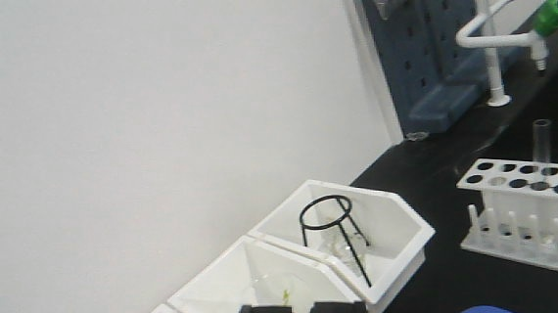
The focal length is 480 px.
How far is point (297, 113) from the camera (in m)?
0.871
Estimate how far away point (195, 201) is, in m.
0.764
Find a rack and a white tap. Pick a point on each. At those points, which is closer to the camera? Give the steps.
Rack: pixel (543, 211), depth: about 61.8 cm
White tap: pixel (489, 44), depth: about 83.4 cm
Comparison: 61.8 < 83.4
Closer to the camera: rack
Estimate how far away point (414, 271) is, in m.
0.722
